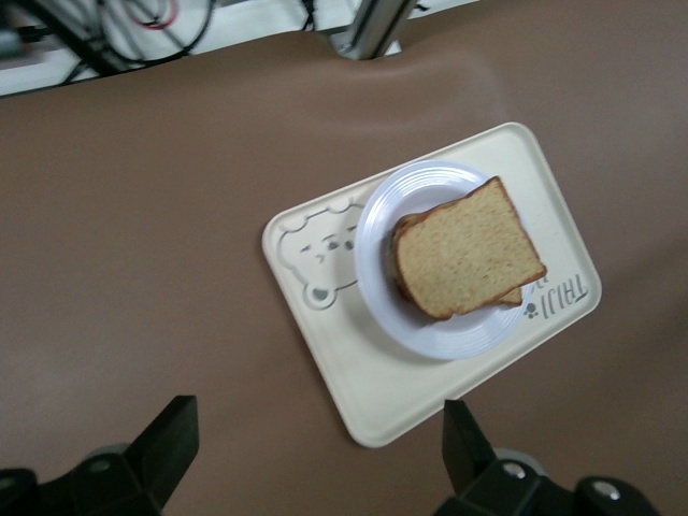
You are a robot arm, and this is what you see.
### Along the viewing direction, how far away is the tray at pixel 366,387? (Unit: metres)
0.445 metres

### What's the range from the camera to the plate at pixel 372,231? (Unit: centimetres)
43.9 centimetres

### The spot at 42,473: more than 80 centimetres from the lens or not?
nope

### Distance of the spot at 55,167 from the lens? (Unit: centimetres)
39.1 centimetres

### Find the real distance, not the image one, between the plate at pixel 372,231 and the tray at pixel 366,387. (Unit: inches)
6.5 inches

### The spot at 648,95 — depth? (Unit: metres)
0.629 metres

